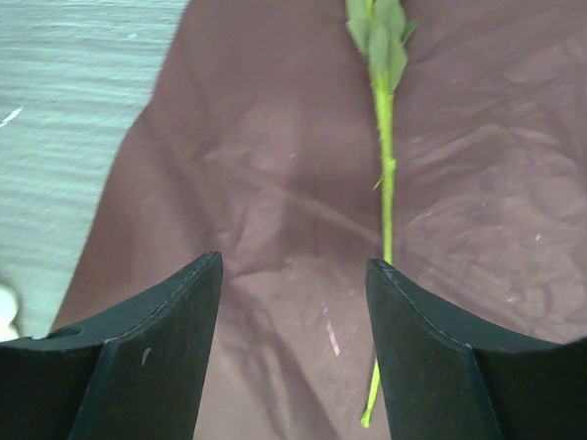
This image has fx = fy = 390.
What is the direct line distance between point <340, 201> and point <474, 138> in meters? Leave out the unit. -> 0.082
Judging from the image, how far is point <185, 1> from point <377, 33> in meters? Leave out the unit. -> 0.129
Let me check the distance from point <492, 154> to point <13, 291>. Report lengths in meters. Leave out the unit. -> 0.339
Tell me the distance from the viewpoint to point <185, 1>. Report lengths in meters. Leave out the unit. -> 0.244
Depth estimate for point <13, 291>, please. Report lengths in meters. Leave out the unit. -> 0.288
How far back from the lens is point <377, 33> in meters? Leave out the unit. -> 0.191
